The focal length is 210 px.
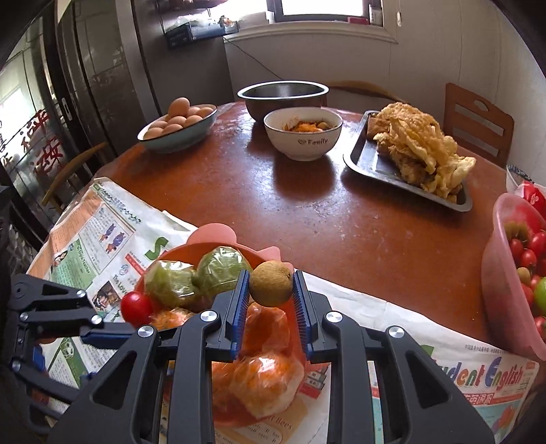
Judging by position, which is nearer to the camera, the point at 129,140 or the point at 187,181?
the point at 187,181

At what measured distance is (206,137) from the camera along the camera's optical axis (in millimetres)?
398

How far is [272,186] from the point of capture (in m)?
0.265

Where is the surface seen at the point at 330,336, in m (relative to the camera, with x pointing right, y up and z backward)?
(0.024, -0.044, -0.072)

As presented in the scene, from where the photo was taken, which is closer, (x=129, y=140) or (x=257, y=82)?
(x=129, y=140)

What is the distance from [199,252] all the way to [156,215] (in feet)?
0.360

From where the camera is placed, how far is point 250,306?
125 mm

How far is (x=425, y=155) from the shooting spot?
20.2cm

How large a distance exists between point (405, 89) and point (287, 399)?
1194 millimetres

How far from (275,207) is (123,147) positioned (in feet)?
3.505

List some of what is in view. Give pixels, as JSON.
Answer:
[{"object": "pink tub", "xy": [502, 273]}]

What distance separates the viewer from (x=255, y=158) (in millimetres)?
315

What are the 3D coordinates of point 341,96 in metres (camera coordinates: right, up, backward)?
(0.365, 0.669, -0.889)

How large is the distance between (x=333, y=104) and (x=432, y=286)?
106.7 centimetres

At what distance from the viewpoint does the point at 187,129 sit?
33.1 centimetres

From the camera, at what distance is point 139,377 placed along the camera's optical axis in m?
0.042

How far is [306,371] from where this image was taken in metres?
0.105
